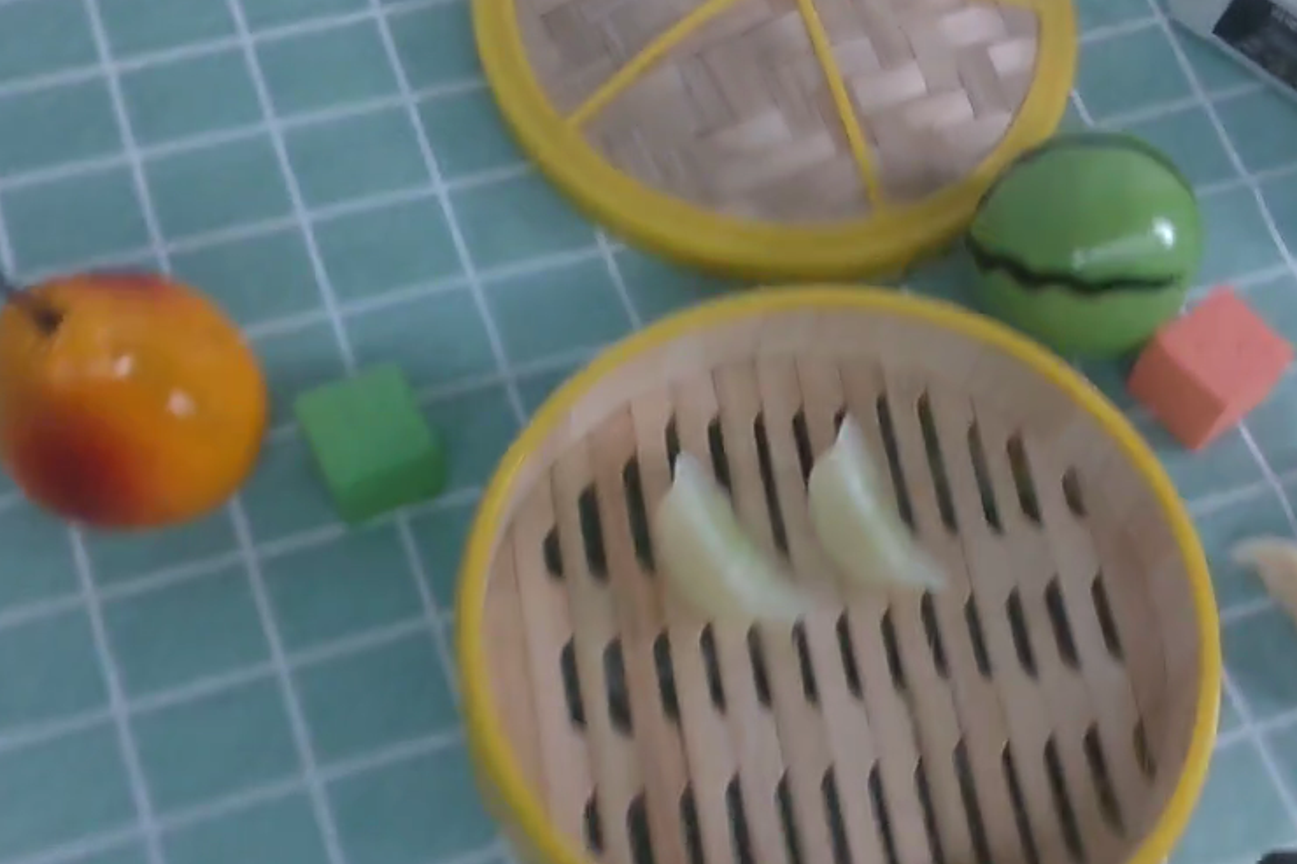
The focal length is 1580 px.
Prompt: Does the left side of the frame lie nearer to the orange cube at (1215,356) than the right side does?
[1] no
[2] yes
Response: 1

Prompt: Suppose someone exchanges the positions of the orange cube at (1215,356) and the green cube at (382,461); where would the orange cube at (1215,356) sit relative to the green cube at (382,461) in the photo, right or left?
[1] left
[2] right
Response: 1

